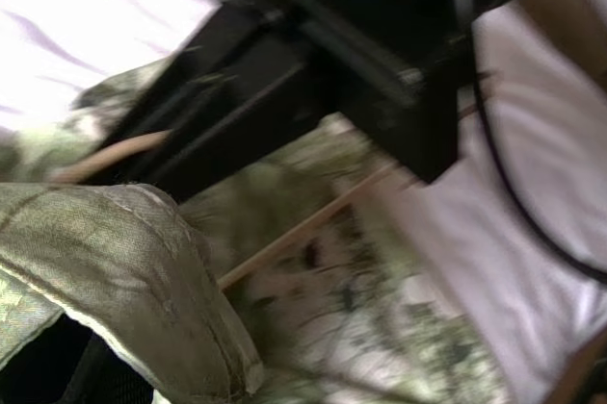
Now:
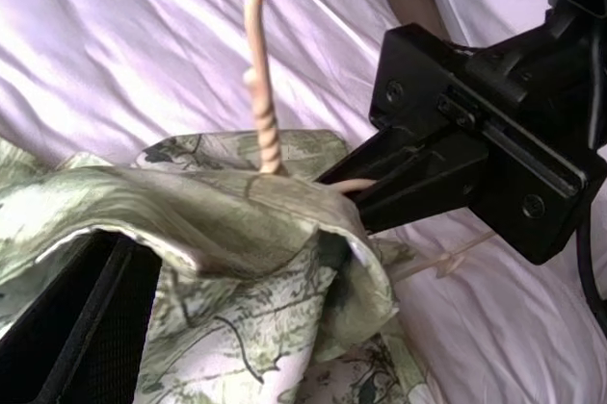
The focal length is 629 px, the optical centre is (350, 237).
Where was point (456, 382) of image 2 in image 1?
[457, 263]
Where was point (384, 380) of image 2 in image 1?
[368, 280]
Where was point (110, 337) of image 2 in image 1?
on the gripper
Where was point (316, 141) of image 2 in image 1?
hidden
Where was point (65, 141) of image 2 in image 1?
[3, 112]
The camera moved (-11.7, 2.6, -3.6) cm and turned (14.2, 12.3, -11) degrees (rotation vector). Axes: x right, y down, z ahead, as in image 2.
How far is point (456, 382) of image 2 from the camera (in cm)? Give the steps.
Same point in image 1: (457, 263)
Lens distortion: small
With the camera's turn undone = (457, 263) rotated by (-14.2, -12.3, 11) degrees = (300, 430)
Disparity in x = 300 - 456 = -156 px
Pixels from centre = 300 - 350 = -50 px
Depth = (focal length * move right - pixels from centre * move ahead) / disparity = (629 * (-11.7) - (-50) * (-3.6)) / (-156) = (-7359.3 - 180) / (-156) = -7539.3 / (-156) = 48.3 cm
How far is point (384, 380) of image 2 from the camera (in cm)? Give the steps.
Same point in image 1: (368, 280)
Lens distortion: small
With the camera's turn undone = (368, 280) rotated by (-14.2, -12.3, 11) degrees = (204, 434)
Disparity in x = 204 - 384 = -180 px
Pixels from centre = 204 - 350 = -146 px
Depth = (focal length * move right - pixels from centre * move ahead) / disparity = (629 * (-11.7) - (-146) * (-3.6)) / (-180) = (-7359.3 - 525.6) / (-180) = -7884.9 / (-180) = 43.8 cm
